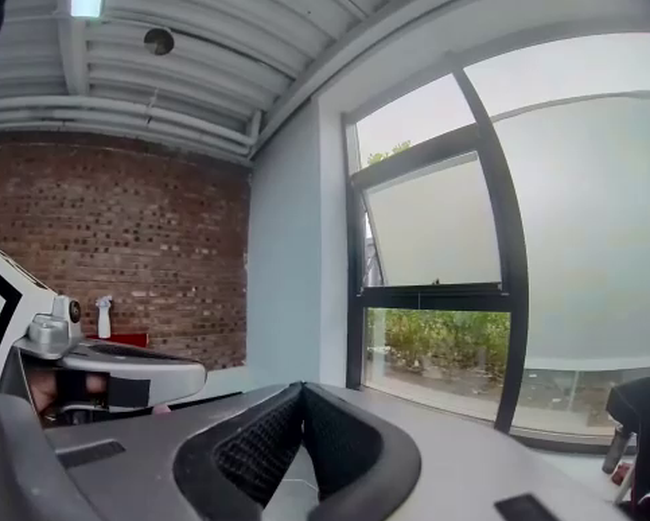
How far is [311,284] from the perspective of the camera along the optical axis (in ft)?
4.061

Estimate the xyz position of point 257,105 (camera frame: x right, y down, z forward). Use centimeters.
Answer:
(-62.6, -156.0, 173.7)

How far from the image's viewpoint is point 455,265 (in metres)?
0.998

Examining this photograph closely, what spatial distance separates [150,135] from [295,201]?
5.136 feet

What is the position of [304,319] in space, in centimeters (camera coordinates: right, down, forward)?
(-12.5, 37.4, 124.6)

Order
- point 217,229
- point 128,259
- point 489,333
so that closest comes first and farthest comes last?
1. point 489,333
2. point 128,259
3. point 217,229

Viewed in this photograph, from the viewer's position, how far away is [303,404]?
9.2 cm

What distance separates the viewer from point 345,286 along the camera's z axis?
1319mm

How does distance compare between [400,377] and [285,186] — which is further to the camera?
[285,186]

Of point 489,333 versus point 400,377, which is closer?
point 489,333

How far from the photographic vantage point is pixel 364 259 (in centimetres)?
137.5

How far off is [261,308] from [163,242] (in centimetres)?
106.4

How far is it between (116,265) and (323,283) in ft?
5.488

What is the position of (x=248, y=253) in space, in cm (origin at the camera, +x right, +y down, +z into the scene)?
(-79.2, -8.0, 202.7)

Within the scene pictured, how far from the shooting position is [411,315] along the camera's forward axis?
3.768 feet

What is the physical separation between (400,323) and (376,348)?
25.1cm

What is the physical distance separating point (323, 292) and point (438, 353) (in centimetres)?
73.5

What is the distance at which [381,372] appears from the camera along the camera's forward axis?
121.7cm

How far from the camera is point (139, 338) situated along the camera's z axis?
3.854ft

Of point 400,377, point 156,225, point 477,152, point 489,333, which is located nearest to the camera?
point 489,333

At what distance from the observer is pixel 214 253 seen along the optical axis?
5.931ft

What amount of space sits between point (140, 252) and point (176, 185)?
0.717 m

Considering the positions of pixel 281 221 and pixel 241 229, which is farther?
pixel 241 229
